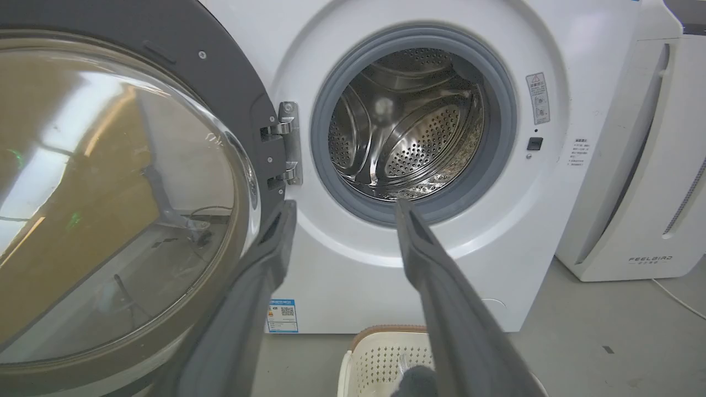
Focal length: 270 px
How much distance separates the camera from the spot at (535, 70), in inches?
The camera is 15.5 inches from the spot at (535, 70).
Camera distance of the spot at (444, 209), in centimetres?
It's roughly 49.9 centimetres from the lens.
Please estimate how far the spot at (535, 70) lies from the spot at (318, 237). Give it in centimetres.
Close to 44.9 centimetres.
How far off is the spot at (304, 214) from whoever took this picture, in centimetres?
The camera is 50.5 centimetres from the spot at (304, 214).
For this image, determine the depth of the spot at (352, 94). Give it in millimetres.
About 767 millimetres.
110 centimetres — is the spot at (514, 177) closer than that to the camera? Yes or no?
Yes
